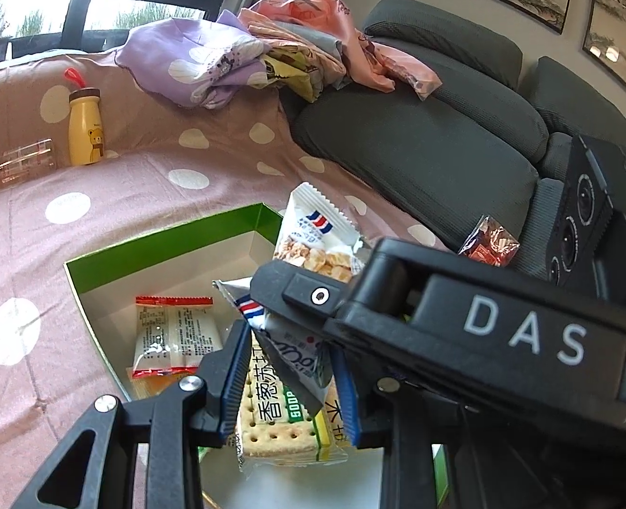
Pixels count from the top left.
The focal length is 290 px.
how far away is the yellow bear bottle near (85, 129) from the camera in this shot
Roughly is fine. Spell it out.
Three hundred thirty-five millimetres.
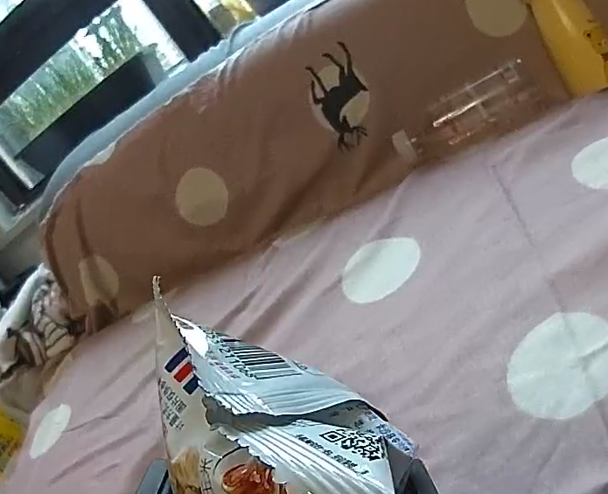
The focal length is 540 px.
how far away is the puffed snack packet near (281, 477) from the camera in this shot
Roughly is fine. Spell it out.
Eighty-six millimetres.
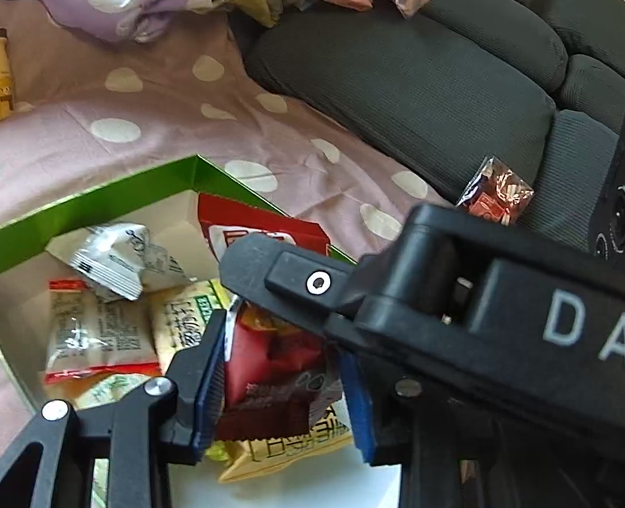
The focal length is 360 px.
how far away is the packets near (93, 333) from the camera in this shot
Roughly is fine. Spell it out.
One hundred seventy-five millimetres.
